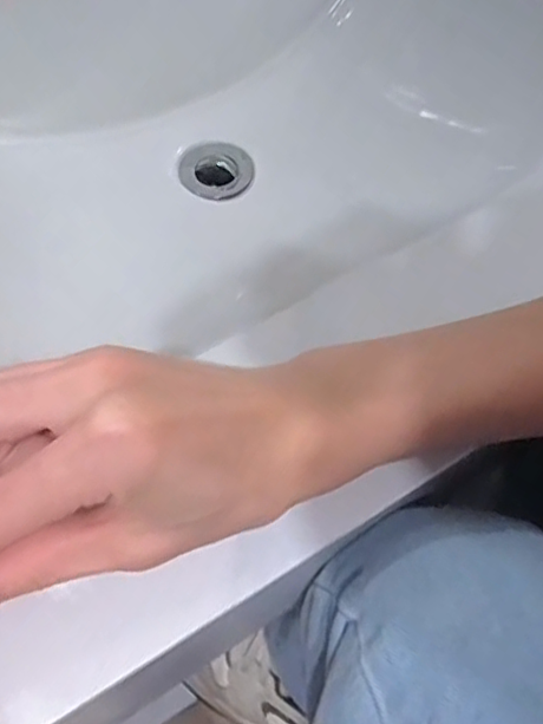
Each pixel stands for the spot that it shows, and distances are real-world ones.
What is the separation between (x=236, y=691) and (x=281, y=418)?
44.2 centimetres

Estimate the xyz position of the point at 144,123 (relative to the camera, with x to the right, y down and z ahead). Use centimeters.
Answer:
(-10.7, -20.0, 55.1)

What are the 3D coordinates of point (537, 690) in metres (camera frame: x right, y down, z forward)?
(0.084, 0.102, 0.239)

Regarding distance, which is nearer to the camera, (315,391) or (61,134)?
(315,391)

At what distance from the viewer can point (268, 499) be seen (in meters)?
0.233

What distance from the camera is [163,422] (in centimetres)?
20.3

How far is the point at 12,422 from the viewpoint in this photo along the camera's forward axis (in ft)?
0.663

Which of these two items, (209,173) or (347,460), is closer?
(347,460)

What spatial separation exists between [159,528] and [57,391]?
0.054m

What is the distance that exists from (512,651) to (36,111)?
46.4 centimetres

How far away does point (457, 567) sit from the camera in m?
0.256

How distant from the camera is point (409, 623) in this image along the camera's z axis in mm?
250

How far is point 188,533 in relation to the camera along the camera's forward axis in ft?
0.741

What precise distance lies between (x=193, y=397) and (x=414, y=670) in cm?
11.7

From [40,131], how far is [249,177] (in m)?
0.166

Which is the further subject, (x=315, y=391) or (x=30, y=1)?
(x=30, y=1)

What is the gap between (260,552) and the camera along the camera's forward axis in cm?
26.5

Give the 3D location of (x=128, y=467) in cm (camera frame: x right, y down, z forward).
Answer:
(-4.0, 2.8, 19.7)

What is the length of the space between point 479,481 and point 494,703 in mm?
91

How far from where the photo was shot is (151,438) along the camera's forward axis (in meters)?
0.199

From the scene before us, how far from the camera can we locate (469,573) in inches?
10.01

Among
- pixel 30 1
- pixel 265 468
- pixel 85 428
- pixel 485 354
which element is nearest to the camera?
pixel 85 428

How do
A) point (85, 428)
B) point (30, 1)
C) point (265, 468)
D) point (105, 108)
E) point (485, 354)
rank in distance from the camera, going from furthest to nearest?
point (105, 108) → point (30, 1) → point (485, 354) → point (265, 468) → point (85, 428)
